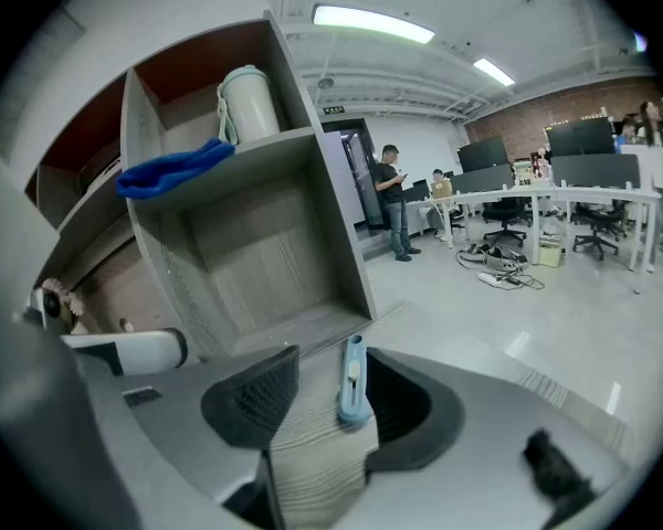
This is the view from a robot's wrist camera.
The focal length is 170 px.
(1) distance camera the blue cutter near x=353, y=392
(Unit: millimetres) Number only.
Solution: 128
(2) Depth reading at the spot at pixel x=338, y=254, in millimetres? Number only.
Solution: 278
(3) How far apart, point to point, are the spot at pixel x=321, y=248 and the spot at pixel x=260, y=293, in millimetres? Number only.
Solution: 151
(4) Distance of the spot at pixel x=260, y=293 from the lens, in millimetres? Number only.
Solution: 316
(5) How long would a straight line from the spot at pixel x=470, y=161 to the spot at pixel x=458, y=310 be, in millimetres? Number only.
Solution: 1746
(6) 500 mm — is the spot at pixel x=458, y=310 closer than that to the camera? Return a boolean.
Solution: False
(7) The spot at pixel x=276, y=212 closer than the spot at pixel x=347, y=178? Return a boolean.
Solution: True
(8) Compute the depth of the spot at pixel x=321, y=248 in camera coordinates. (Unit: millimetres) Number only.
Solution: 330
